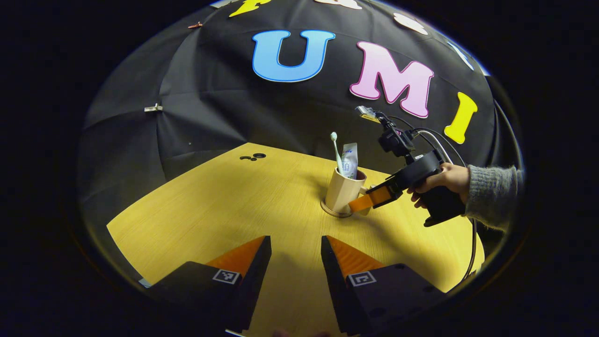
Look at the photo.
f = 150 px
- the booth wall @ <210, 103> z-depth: 53.0 cm
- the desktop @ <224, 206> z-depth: 29.8 cm
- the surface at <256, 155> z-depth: 59.1 cm
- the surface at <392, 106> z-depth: 43.6 cm
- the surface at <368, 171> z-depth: 61.2 cm
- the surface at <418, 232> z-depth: 27.2 cm
